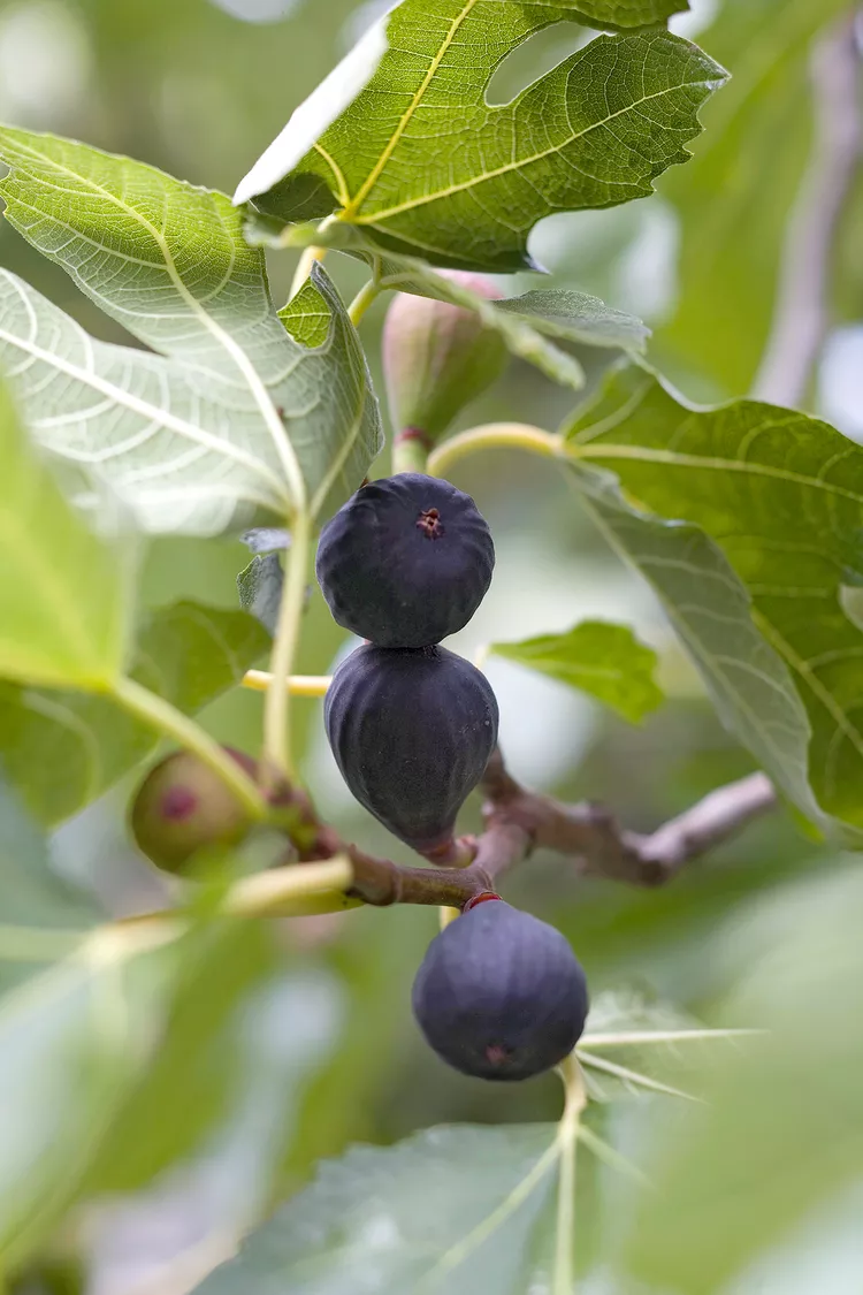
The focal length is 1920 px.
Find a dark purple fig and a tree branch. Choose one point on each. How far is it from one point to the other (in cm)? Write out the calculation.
Dark purple fig: at (412, 736), depth ≈ 42.7 cm
Tree branch: at (554, 832), depth ≈ 54.1 cm
Difference across the image ≈ 5.1 cm
Depth difference = 54.1 − 42.7 = 11.4 cm
Straight-line distance = √(difference across the image² + depth difference²) = √(5.1² + 11.4²) = 12.5 cm
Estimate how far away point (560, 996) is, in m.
0.422
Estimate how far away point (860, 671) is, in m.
0.515
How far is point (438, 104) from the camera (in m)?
0.440
